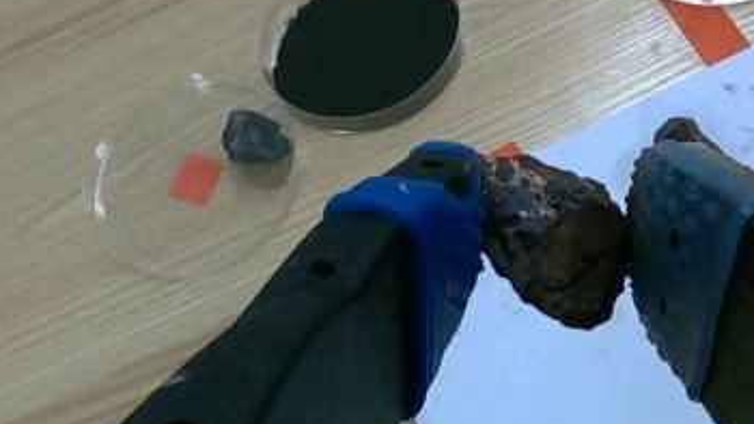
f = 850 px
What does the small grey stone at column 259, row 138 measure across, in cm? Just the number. 2.6
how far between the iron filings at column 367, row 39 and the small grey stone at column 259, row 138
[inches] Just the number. 2.6
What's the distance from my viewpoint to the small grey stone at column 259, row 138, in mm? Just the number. 340
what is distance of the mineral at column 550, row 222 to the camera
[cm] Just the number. 14.4
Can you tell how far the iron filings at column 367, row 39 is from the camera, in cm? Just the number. 37.1
